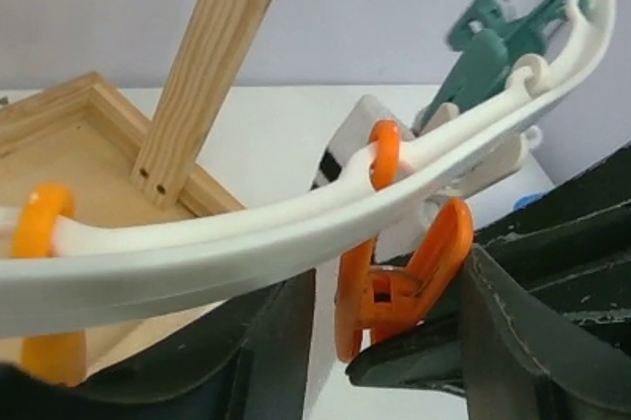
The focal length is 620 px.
Depth of the orange clip at (379, 299) from the viewer? In millimeters, please. Answer: 147 millimetres
